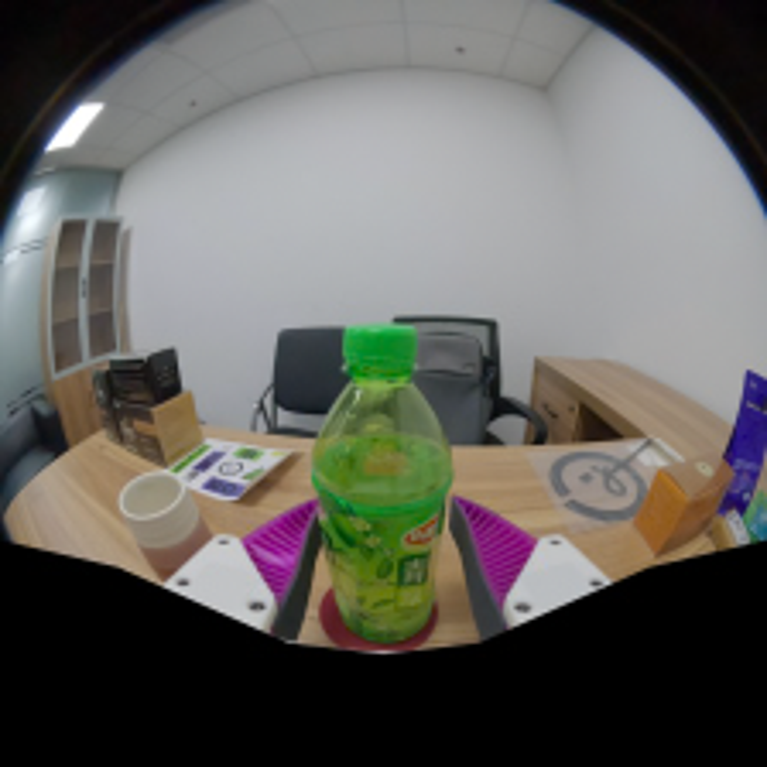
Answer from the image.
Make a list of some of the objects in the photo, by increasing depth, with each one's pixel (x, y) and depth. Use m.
- white cup: [162, 515]; 0.157 m
- clear plastic bag: [600, 484]; 0.297 m
- wooden desk organizer: [162, 433]; 0.336 m
- black office chair: [484, 330]; 1.075 m
- black office chair: [309, 378]; 1.279 m

